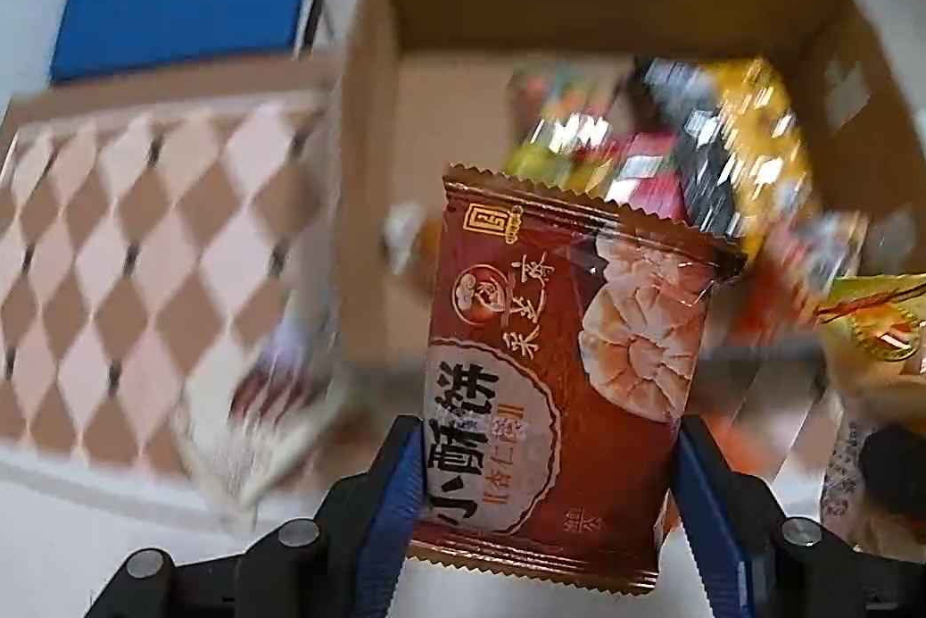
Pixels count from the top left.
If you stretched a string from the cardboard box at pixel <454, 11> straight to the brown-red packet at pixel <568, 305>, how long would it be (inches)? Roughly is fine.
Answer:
12
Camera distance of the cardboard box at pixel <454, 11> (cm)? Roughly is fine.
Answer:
34
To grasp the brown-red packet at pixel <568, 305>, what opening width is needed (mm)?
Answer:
53
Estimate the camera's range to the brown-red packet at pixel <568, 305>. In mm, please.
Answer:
107
